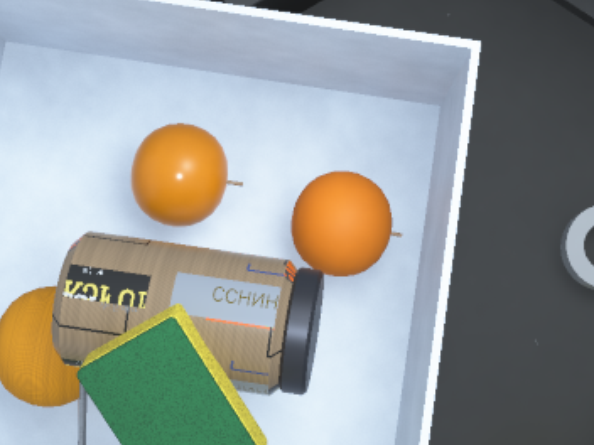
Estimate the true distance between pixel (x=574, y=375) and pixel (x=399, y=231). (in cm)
14.5
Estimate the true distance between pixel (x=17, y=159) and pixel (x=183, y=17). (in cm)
19.3
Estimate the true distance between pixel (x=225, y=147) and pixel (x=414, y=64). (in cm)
16.1
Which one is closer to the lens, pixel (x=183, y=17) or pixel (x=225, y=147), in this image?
pixel (x=183, y=17)
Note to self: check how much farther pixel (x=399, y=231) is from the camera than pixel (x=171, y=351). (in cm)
16.4
